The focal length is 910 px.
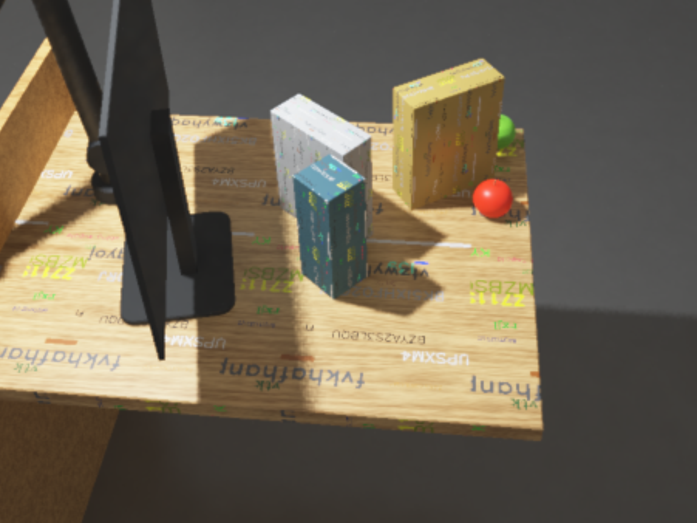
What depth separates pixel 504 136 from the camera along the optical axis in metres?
1.542

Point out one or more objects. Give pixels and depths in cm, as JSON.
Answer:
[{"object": "monitor", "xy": [155, 170], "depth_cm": 121.1}, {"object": "box", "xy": [445, 132], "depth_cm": 139.5}]

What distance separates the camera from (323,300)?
1.349 m

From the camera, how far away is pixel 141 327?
1.323m

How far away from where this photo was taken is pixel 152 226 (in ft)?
3.687

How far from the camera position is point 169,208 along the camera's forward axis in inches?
50.35

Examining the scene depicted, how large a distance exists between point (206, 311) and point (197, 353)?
0.069 m

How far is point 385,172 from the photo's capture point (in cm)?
154.6

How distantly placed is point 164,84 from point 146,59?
20.9cm

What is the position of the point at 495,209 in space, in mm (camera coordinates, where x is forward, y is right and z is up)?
(1427, 230, 82)

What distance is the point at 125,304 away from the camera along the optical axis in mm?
1341

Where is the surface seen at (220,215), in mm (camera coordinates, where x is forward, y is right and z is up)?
(1467, -208, 74)

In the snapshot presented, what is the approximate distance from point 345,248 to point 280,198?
0.223 meters

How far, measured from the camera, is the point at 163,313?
1142 mm
